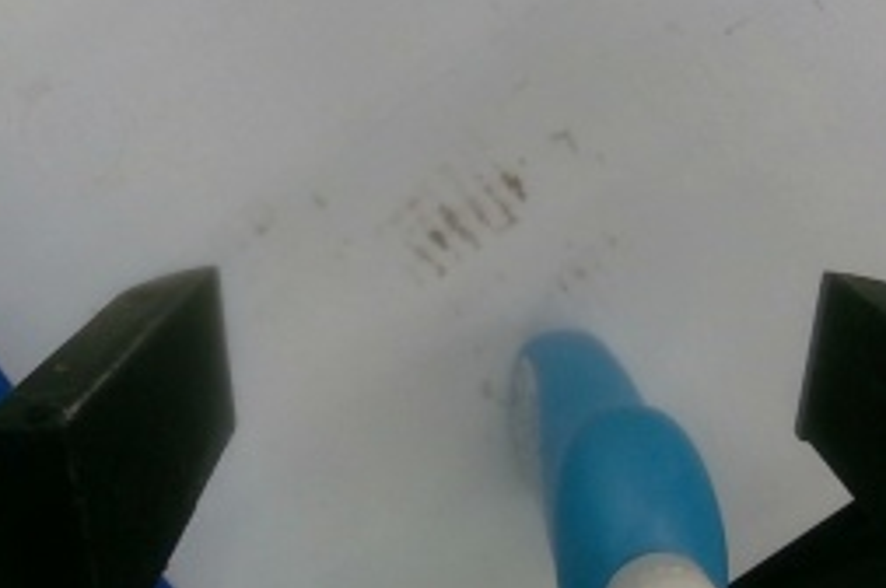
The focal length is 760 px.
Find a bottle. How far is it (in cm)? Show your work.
Location: (614, 463)
Endpoints: (550, 539), (712, 494)
Span in pixels = sqrt((712 - 550)^2 + (539 - 494)^2) = 168 px
Real span ≈ 5.1 cm
Depth = focal length * real span / span in pixels = 760 * 5.1 / 168 = 23.1 cm
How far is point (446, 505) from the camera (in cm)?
39.3
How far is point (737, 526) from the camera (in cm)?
39.7
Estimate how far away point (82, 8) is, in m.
0.359
